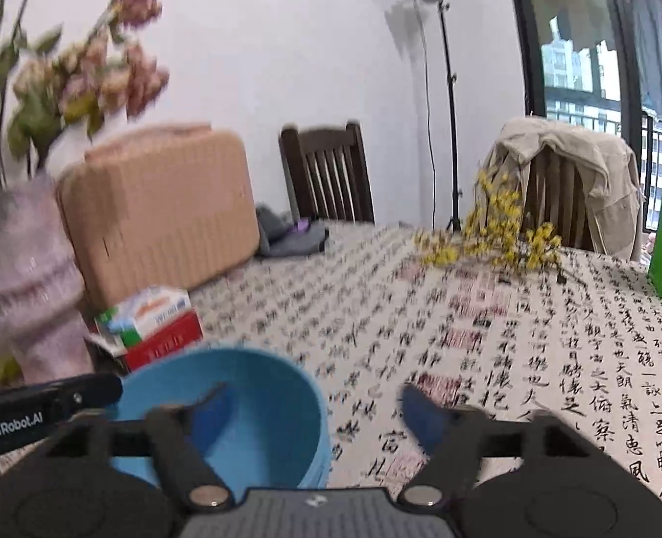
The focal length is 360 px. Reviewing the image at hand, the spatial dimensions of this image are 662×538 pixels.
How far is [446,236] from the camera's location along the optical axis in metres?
0.708

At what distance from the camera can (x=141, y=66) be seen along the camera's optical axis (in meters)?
0.298

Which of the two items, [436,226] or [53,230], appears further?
[436,226]

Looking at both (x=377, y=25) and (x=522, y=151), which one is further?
(x=377, y=25)

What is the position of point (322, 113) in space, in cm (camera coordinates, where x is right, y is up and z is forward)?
(-2.3, 52.0, 114.2)

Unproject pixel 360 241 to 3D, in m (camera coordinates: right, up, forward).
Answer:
(0.059, 0.056, 0.731)

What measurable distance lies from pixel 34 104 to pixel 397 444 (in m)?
0.471

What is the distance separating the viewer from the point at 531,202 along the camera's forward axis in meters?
1.171

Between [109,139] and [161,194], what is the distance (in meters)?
0.120

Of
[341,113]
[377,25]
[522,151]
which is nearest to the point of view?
[522,151]

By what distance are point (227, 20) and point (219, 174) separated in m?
0.520

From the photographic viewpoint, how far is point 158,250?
1.614 feet

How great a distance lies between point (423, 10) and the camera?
4.877ft

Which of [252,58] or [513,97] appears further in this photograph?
[513,97]

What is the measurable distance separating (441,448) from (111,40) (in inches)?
25.52

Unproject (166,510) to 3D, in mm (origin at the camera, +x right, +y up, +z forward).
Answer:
(-26, -38, 44)

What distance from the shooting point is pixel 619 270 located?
1.694ft

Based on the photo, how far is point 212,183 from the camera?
0.561 metres

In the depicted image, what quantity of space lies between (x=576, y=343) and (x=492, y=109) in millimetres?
1688

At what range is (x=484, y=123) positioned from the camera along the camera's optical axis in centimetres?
167.4

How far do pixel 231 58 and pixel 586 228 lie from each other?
1256 mm

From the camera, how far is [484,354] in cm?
36.0

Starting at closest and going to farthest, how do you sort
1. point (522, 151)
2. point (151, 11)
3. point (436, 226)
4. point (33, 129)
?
point (33, 129)
point (151, 11)
point (522, 151)
point (436, 226)
